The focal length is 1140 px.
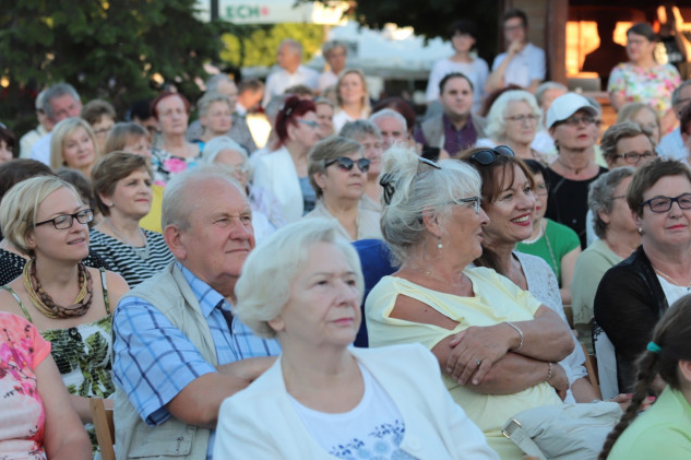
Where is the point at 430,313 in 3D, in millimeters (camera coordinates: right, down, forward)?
(278, 270, 3722)

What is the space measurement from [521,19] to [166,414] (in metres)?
10.2

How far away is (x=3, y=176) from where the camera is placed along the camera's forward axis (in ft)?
17.6

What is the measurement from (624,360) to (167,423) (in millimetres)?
1956

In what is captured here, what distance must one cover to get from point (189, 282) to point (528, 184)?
1443 millimetres

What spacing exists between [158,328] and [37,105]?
6.69 metres

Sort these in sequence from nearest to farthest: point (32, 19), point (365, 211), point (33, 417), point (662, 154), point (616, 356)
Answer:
point (33, 417) < point (616, 356) < point (365, 211) < point (662, 154) < point (32, 19)

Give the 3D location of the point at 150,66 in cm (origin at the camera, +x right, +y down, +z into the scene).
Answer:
(-203, -171, 1186)

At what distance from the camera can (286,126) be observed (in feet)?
26.3

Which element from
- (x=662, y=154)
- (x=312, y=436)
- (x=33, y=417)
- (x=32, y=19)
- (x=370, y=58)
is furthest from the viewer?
(x=370, y=58)

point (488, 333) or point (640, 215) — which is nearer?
point (488, 333)

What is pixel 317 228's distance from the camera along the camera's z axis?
3045mm

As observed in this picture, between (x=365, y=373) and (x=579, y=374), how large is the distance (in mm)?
1741

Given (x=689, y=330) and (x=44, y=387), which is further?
(x=44, y=387)

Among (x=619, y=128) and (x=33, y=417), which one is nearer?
(x=33, y=417)

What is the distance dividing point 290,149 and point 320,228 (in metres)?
5.04

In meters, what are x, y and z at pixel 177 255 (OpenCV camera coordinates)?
(-0.55, 0.08, 3.73)

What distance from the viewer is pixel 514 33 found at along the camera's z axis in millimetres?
12700

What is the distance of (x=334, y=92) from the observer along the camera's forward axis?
10585mm

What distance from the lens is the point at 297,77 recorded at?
1276 cm

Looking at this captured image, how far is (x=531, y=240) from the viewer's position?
5.75 meters

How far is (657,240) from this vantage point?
4.59 m

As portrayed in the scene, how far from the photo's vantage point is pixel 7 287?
4249 mm
